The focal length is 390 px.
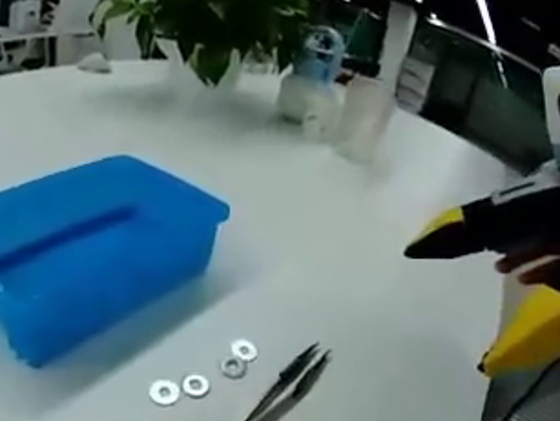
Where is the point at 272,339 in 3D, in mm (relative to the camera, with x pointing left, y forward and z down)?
(3, 246, 85)

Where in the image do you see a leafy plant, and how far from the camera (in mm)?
(217, 0), 539 mm

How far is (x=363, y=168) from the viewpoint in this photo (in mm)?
631

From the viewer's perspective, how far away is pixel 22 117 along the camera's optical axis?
0.52m

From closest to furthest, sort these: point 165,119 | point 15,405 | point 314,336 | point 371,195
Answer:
point 15,405, point 314,336, point 371,195, point 165,119

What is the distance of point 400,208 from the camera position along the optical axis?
20.59 inches

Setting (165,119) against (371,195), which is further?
(165,119)

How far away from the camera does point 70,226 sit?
10.98 inches

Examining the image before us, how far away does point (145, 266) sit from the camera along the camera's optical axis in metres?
0.22

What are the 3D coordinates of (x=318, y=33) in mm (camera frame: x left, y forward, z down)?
(-94, 718, -355)

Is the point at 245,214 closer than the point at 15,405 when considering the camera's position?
No

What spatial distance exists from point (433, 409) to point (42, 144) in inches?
20.30

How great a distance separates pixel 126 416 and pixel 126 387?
0.063 feet

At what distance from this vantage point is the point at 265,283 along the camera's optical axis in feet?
0.97

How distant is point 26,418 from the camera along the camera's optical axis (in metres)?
0.14

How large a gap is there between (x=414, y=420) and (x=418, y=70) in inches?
239.28

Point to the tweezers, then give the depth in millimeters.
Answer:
(263, 407), 192 millimeters

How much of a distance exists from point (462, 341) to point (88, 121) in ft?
1.88

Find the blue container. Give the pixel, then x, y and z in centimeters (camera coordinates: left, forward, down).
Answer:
[88,248], at (14.7, 27.0, 2.7)

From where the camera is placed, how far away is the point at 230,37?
600 mm
